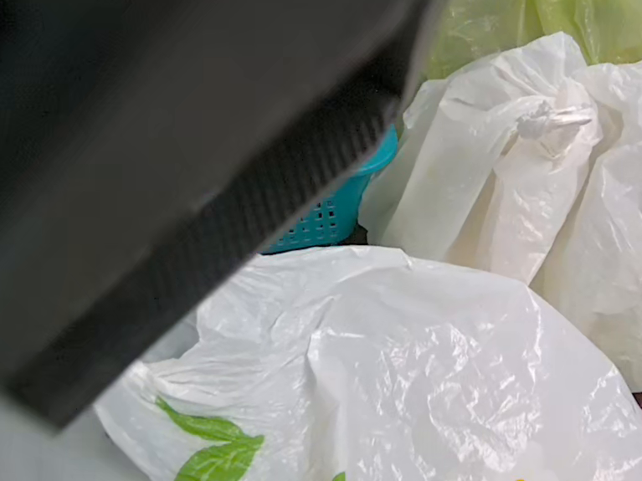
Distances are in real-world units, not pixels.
From the spot at pixel column 587, row 251 to the spot at pixel column 629, row 291 it is 3.1 centimetres.
The vector from the spot at pixel column 615, row 164 to the spot at pixel column 485, row 127 has a length of 7.9 centimetres.
The spot at pixel column 590, row 303 sits 30.6 centimetres from the camera.
The depth of the spot at pixel column 623, row 125 is 29.8 centimetres.
